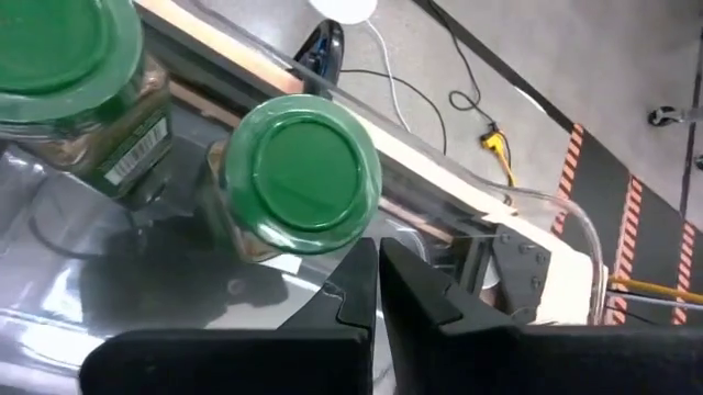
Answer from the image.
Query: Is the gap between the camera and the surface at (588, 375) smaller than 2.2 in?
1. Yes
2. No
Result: 1. Yes
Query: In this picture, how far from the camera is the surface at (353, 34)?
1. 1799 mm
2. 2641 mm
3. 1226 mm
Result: 3. 1226 mm
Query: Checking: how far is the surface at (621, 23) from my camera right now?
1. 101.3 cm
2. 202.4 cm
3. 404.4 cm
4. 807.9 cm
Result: 2. 202.4 cm
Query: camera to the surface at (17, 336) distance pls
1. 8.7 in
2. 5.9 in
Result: 2. 5.9 in
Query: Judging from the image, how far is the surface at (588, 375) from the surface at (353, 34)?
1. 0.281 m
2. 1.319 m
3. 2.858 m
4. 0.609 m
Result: 2. 1.319 m
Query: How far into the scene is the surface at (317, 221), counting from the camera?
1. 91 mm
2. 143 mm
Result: 1. 91 mm
